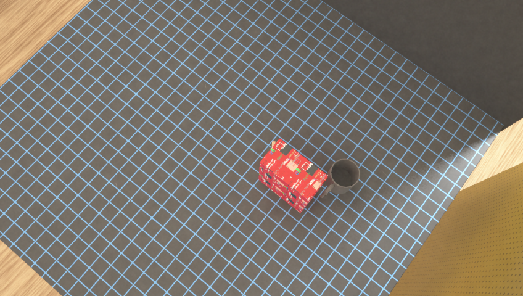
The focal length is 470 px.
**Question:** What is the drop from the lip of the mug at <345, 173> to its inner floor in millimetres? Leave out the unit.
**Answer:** 85

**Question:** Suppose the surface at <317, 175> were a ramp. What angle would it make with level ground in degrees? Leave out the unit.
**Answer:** 0

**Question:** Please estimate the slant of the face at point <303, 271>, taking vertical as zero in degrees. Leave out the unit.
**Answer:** 90

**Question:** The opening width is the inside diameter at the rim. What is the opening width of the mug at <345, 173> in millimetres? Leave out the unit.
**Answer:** 70

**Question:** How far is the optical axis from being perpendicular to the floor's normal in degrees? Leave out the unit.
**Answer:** 74

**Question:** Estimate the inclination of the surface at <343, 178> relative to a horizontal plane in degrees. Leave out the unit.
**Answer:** 0

